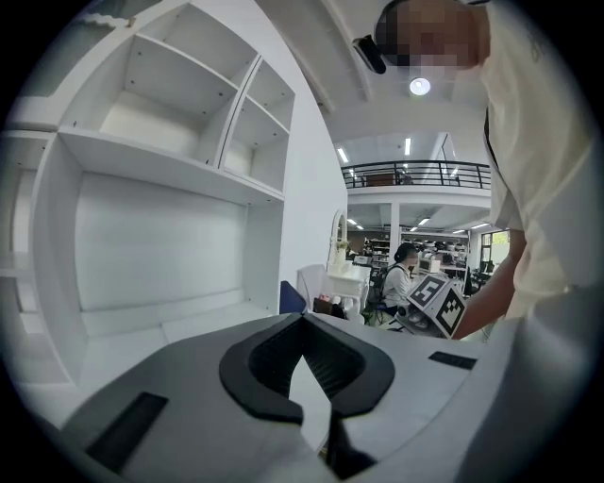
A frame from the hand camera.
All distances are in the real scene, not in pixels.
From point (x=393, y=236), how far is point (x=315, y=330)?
Approx. 4122 millimeters.
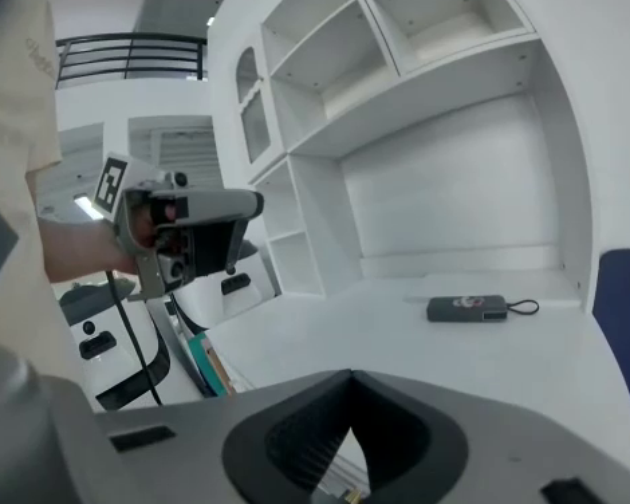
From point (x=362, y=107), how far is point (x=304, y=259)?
Approx. 696 millimeters.
